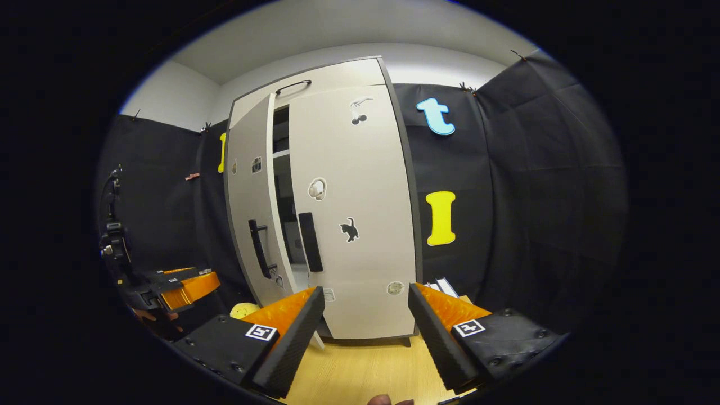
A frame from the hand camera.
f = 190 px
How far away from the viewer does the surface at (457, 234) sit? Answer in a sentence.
The surface at (457, 234) appears at a camera distance of 0.893 meters.
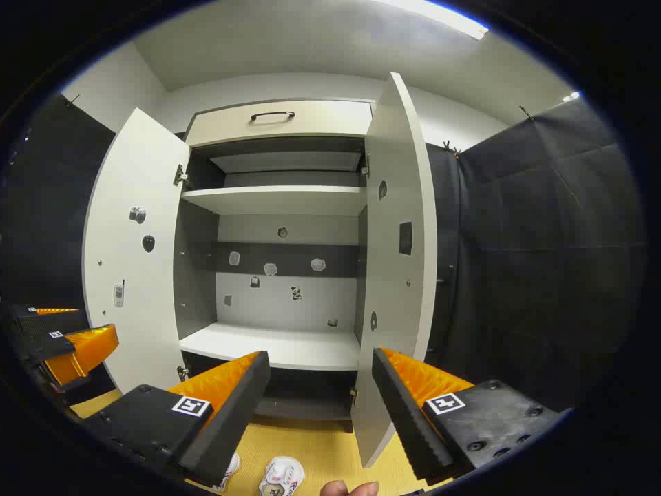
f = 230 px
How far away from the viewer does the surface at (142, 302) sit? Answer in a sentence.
The surface at (142, 302) appears at a camera distance of 0.307 meters.
